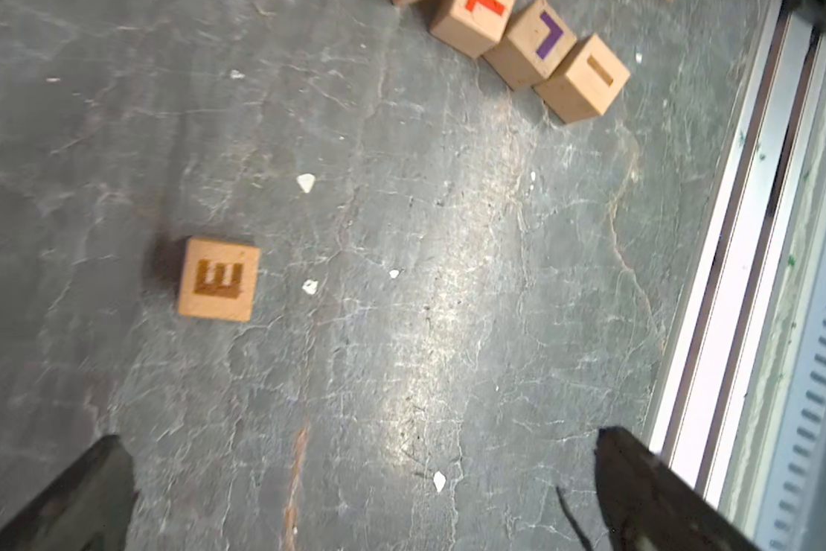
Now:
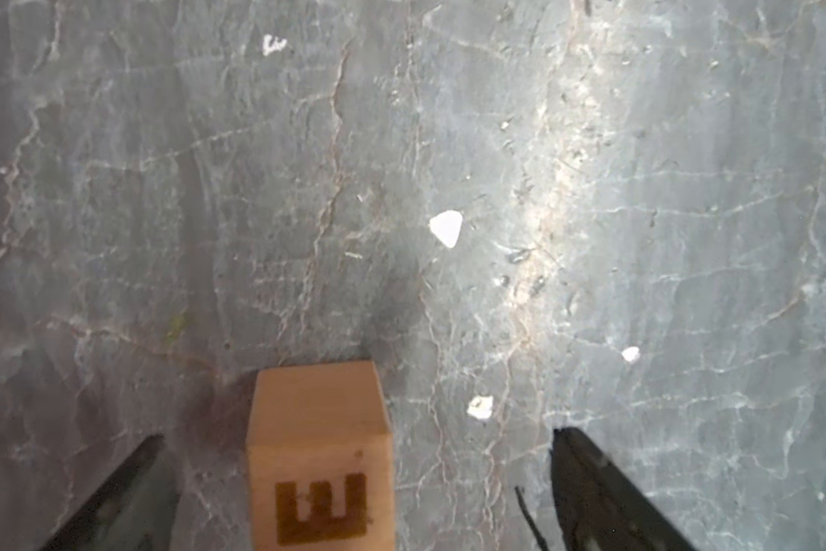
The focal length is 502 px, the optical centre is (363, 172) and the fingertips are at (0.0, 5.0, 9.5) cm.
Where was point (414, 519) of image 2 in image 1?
[262, 349]
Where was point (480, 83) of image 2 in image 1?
[332, 115]
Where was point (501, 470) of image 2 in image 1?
[317, 329]
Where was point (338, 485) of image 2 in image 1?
[229, 267]
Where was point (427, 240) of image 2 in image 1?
[295, 186]
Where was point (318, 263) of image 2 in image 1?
[237, 185]
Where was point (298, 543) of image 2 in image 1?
[202, 295]
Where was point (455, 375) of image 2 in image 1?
[298, 264]
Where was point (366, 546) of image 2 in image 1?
[236, 305]
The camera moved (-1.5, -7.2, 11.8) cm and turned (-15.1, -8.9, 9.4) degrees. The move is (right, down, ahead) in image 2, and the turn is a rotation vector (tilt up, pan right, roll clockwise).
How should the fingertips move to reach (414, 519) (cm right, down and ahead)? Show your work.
Match in image 1: (262, 349)
Lens distortion: small
With the camera's turn undone = (262, 349) rotated by (15.1, 8.9, -9.4) degrees = (362, 215)
Disparity in y = 215 - 519 = -304 px
Pixels from centre = 215 - 172 = 43 px
Depth = (focal length * move down - pixels from centre * move ahead) / disparity = (502 * (-7.2) - 43 * 11.8) / (-304) = (-3614.4 - 507.4) / (-304) = -4121.8 / (-304) = 13.6 cm
Right of the camera: about 1.4 cm
Down from the camera: about 8.8 cm
From the fingertips = (right, down, depth) - fingertips = (1.4, 8.8, 13.6) - (0.0, 5.0, 9.5) = (1.4, 3.8, 4.1) cm
Between the fingers? no
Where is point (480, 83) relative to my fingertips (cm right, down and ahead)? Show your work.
Match in image 1: (332, 115)
Lens distortion: small
With the camera's turn undone = (332, 115) rotated by (15.1, 8.9, -9.4) degrees = (390, -27)
Disparity in y = -27 - 83 = -110 px
Pixels from centre = -27 - 172 = -199 px
Depth = (focal length * move down - pixels from centre * move ahead) / disparity = (502 * (-7.2) - (-199) * 11.8) / (-110) = (-3614.4 - (-2348.2)) / (-110) = -1266.2 / (-110) = 11.5 cm
Right of the camera = (x - centre x) * depth / focal length = (480 - 363) * 11.5 / 502 = 2.7 cm
Down from the camera = (y - centre y) * depth / focal length = (83 - 172) * 11.5 / 502 = -2.0 cm
From the fingertips = (right, down, depth) - fingertips = (2.7, -2.0, 11.5) - (0.0, 5.0, 9.5) = (2.7, -7.0, 2.0) cm
Between the fingers? no
